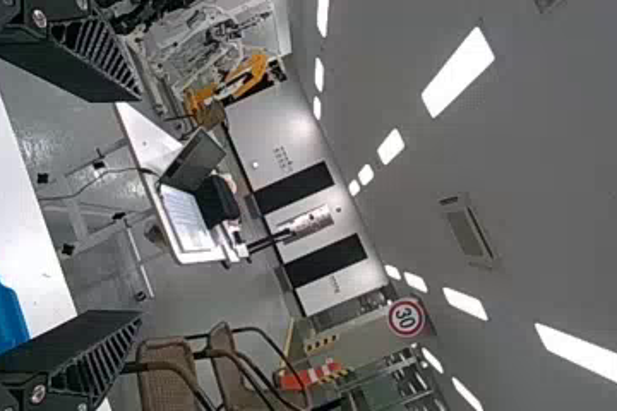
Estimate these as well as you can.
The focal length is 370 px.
would the round red-rimmed sign at [407, 317] be more than 0.9 m across

no

Estimate depth: the round red-rimmed sign at [407, 317]. [m] Digits only.

4.68

